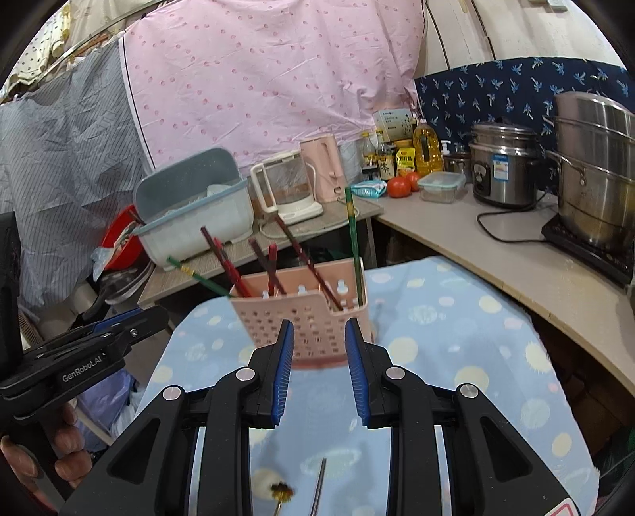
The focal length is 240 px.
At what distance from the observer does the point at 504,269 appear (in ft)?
1.28

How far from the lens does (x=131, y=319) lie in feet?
0.42

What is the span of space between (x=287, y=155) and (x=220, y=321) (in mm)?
519

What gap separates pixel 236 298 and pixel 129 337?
0.20 meters

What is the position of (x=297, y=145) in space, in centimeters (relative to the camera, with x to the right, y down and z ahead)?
(-9.1, -50.6, 93.9)

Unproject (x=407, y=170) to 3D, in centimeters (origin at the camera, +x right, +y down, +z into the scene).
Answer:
(37.1, -40.9, 93.5)

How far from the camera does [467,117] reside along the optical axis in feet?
2.63

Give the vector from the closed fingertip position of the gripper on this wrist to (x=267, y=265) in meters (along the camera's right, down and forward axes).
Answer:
(-0.060, -0.038, 0.146)

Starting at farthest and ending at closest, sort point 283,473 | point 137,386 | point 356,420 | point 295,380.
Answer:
point 137,386 > point 295,380 > point 356,420 > point 283,473

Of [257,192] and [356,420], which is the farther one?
[257,192]

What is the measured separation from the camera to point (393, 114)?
1020 mm

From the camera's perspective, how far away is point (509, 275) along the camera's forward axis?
37.1 cm

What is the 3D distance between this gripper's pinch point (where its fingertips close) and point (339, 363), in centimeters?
25.7

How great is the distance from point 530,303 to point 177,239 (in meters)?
0.89

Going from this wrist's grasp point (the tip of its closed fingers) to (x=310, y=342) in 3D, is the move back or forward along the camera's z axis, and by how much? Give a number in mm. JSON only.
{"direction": "forward", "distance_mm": 212}

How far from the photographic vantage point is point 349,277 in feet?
1.15

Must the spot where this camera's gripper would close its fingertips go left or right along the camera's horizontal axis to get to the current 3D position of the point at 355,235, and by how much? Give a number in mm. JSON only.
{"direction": "right", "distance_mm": 47}

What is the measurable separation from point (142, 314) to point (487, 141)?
842 millimetres

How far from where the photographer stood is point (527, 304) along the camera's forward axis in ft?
1.03

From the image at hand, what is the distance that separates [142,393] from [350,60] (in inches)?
69.53

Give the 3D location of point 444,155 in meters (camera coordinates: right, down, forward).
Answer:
(0.546, -0.488, 0.897)

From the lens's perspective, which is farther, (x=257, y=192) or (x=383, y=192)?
(x=383, y=192)

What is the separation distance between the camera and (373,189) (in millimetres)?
896

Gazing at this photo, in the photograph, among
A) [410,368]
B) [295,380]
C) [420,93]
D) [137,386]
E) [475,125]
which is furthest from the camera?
[420,93]

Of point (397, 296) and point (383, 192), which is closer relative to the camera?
point (397, 296)

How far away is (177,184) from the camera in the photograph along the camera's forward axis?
78.6cm

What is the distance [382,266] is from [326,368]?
686 millimetres
